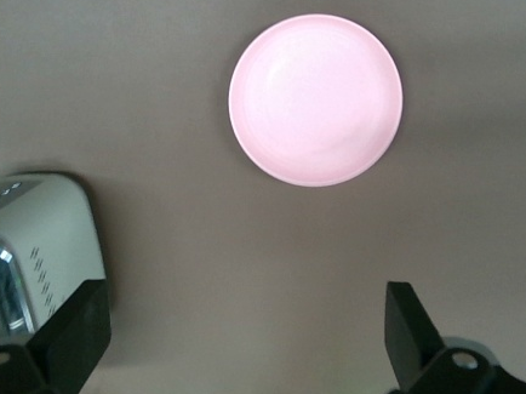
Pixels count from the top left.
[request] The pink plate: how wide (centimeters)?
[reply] 20.0 cm
